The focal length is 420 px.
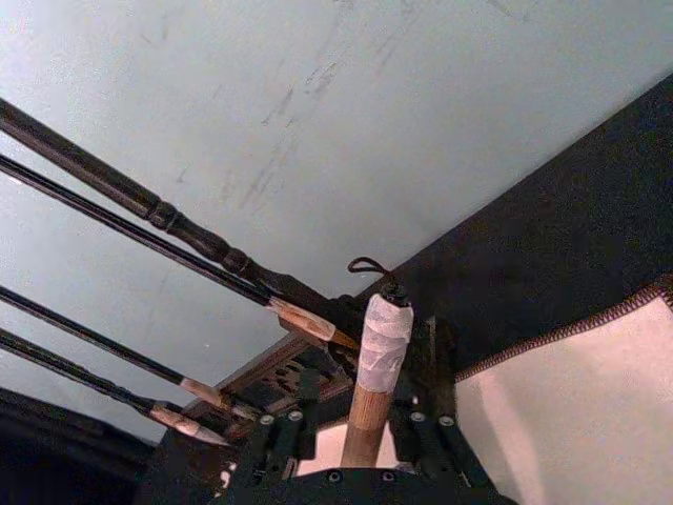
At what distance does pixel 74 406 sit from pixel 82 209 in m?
0.910

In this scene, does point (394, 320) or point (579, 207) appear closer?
point (394, 320)

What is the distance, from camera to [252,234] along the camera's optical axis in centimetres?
42.7

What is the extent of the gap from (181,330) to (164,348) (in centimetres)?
7.2

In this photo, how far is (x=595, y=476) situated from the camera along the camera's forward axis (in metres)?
0.173

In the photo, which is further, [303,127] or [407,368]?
[303,127]

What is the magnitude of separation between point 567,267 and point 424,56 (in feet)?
0.543

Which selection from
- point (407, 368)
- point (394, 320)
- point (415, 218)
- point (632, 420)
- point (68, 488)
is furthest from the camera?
point (68, 488)

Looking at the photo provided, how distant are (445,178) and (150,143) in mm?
259

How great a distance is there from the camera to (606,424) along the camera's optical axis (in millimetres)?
179

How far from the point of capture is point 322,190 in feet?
1.228

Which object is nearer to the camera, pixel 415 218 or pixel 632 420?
pixel 632 420

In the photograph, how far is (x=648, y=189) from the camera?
223 millimetres

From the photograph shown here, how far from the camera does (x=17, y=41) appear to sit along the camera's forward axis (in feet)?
1.049

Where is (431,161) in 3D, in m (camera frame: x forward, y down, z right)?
(0.334, -0.074, 0.079)

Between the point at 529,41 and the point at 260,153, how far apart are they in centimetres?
21.6

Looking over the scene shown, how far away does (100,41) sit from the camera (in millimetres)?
308

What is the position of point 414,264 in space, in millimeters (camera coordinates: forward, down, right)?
(390, 11, 76)

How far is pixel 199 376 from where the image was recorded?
0.687 metres

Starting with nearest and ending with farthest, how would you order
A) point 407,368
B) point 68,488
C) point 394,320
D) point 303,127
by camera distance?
point 394,320 → point 407,368 → point 303,127 → point 68,488

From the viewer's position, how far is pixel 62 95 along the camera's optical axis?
1.136 ft

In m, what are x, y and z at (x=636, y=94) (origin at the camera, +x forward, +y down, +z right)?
(0.272, -0.105, 0.201)

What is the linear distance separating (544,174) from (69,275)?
21.99 inches
